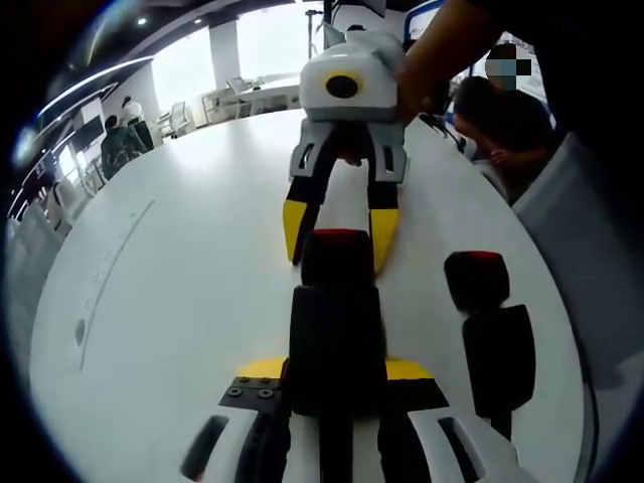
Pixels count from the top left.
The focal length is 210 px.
the point at 409,176 depth (from camera)	0.257 m.
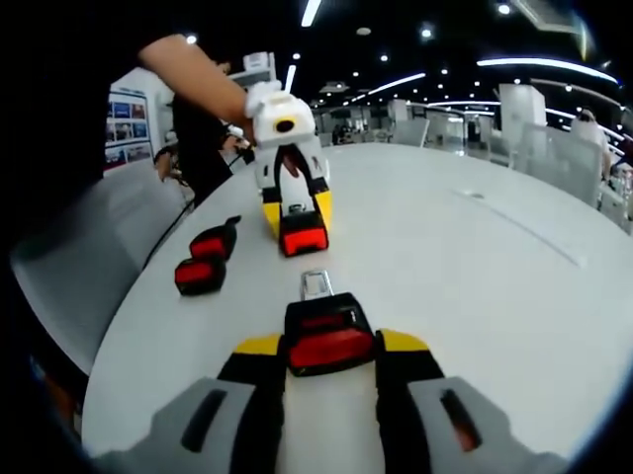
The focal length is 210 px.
the point at 438,296 depth (from camera)	0.144 m.
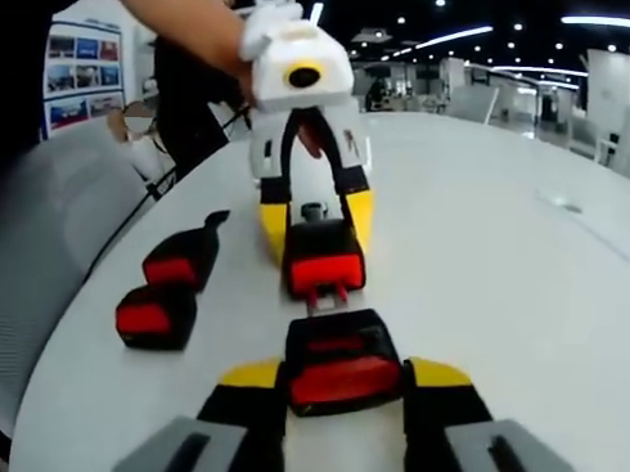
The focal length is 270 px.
the point at 387,314 depth (from camera)	0.154 m.
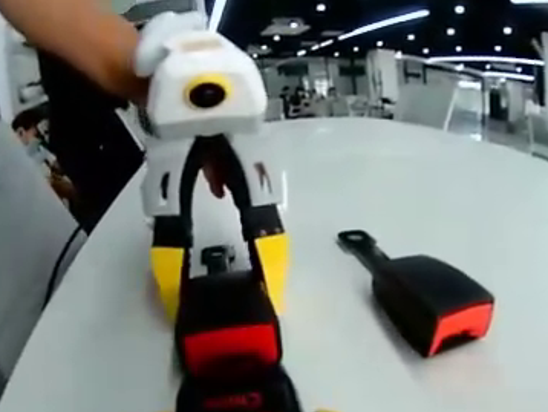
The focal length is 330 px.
the point at 395,290 depth (from camera)	0.170 m.
